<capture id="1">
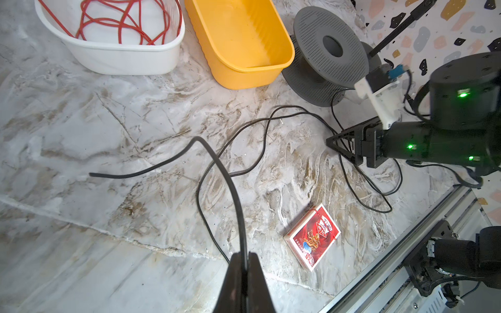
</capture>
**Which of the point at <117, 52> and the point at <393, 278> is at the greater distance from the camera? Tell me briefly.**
The point at <393, 278> is farther.

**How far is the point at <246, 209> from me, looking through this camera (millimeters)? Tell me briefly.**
About 284 mm.

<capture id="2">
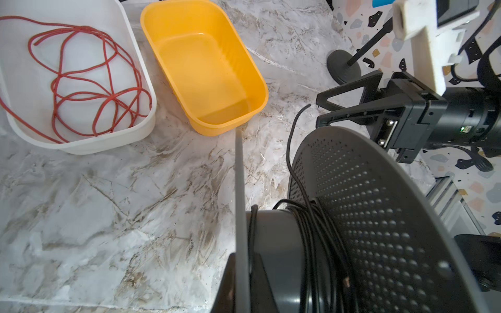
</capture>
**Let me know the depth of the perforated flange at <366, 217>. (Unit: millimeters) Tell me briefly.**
Maybe 87 mm.

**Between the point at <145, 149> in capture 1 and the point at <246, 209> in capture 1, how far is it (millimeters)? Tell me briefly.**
That's roughly 174 mm.

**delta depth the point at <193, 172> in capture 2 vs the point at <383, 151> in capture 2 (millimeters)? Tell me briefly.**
The gap is 242 mm.

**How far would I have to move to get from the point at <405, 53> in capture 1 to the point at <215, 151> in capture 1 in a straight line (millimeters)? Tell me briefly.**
About 720 mm.

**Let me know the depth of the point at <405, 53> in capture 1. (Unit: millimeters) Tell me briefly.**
About 583 mm.

